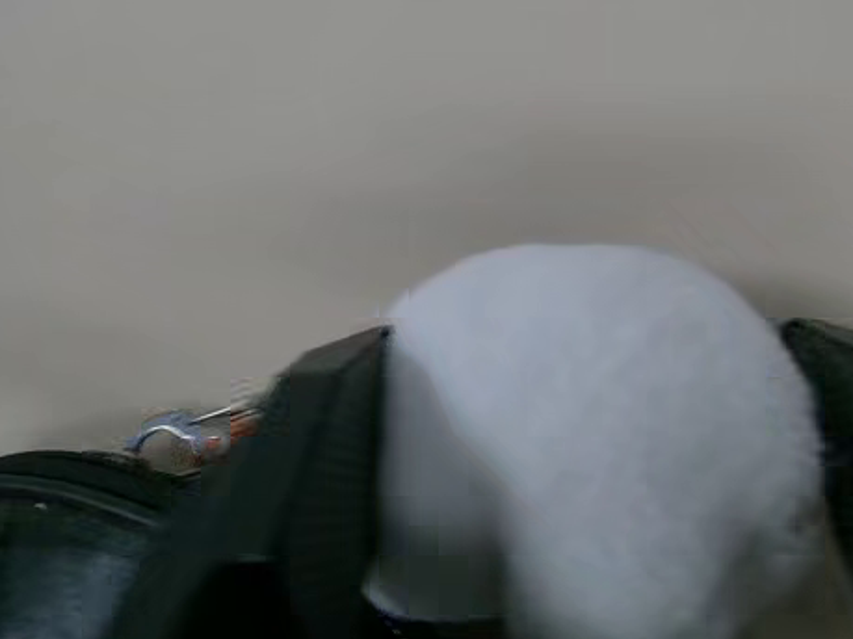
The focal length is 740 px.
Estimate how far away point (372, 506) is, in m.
0.082
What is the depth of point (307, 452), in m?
0.068
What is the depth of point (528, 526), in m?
0.078
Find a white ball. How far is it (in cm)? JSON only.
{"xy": [604, 469], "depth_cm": 7.6}
